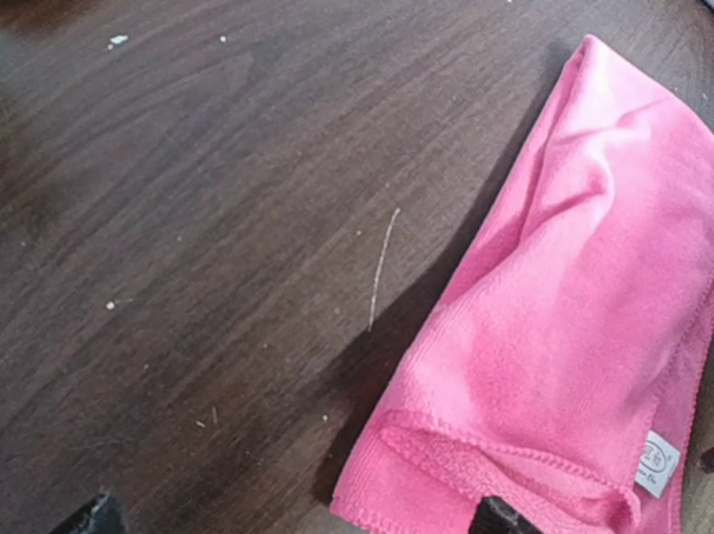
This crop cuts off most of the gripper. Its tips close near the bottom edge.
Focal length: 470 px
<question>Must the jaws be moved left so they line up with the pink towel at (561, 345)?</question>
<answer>no</answer>
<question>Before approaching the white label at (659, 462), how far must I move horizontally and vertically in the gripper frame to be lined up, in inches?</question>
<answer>Move the gripper 6.5 in to the right and 2.0 in down.</answer>
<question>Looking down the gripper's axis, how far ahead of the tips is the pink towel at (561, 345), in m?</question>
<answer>0.074 m in the pointing direction.</answer>
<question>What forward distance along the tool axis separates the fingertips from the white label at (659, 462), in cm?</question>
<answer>4.7 cm more.</answer>
